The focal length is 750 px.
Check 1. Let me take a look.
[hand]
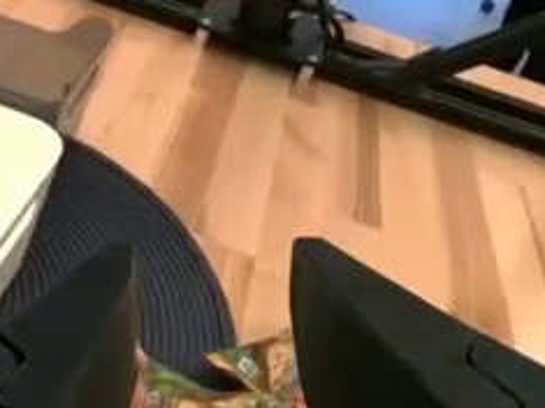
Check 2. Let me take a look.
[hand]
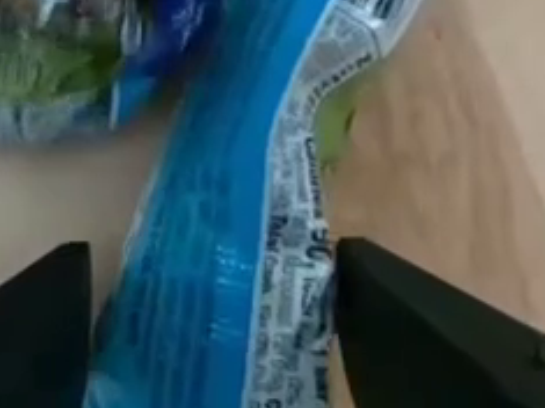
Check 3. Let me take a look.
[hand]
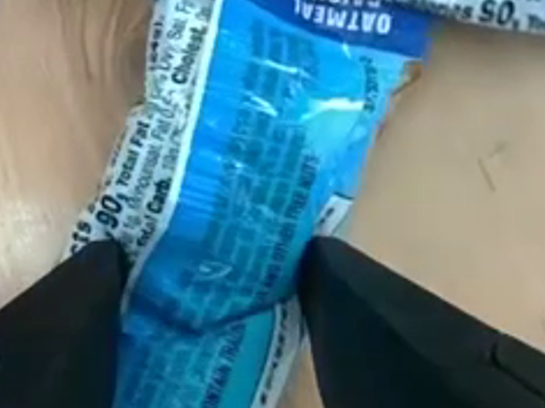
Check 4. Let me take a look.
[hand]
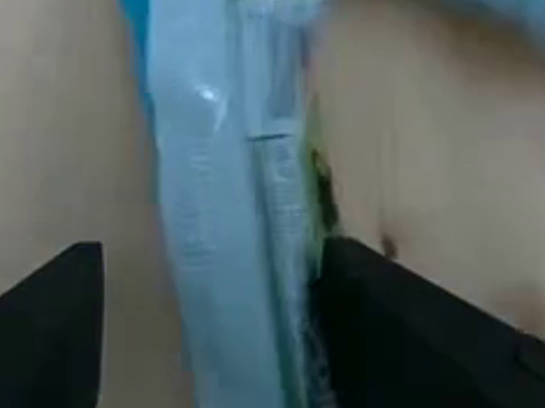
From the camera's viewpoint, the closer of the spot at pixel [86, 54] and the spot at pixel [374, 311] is the spot at pixel [374, 311].
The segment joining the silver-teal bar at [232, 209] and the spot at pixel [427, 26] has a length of 2.2 inches.
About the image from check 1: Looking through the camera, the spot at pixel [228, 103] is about 25.7 inches away.
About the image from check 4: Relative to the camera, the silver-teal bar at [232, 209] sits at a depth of 3.9 inches.
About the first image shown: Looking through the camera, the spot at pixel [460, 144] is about 29.0 inches away.
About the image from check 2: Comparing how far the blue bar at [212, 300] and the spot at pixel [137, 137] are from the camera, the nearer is the blue bar at [212, 300].
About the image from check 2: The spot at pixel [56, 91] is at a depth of 3.8 inches.
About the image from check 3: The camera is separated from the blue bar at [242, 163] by 4.0 inches.
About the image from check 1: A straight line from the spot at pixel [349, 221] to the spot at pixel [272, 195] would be 2.4 inches long.
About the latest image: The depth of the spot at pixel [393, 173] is 5.1 inches.
